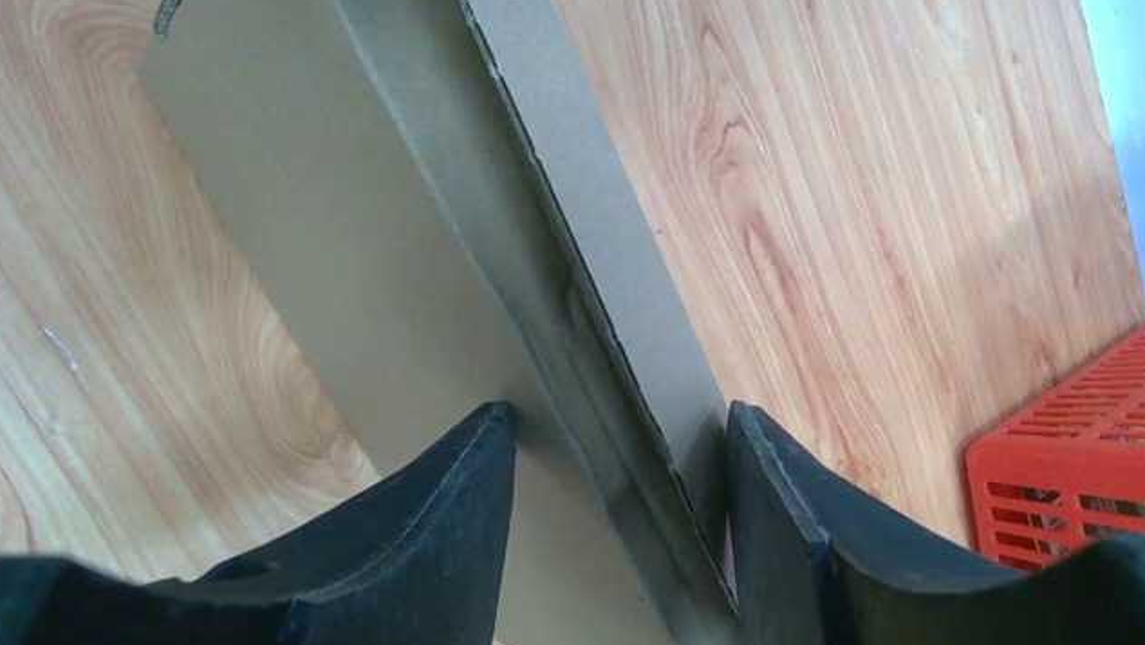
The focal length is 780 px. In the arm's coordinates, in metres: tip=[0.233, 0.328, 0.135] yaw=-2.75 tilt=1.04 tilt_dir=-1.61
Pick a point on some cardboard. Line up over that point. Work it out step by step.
Cardboard: pixel (365, 80)
Spot straight below the gripper: (584, 427)
Gap right in the image: about -0.045 m
Gap up in the image: about 0.056 m
Image right, in the arm's axes = (cos(yaw), sin(yaw)) = (cos(-2.75), sin(-2.75)) = (-0.924, -0.382)
Image up, in the arm's axes = (-sin(yaw), cos(yaw)) = (0.382, -0.924)
Move = gap right * image right + gap up * image up = -0.045 * (-0.924, -0.382) + 0.056 * (0.382, -0.924) = (0.063, -0.035) m
New position = tip + move = (0.233, 0.328) + (0.063, -0.035) = (0.296, 0.293) m
Length of the move = sqrt(0.063^2 + (-0.035)^2) = 0.072 m
Already lined up (within 0.02 m)? 0.072 >= 0.02, so no
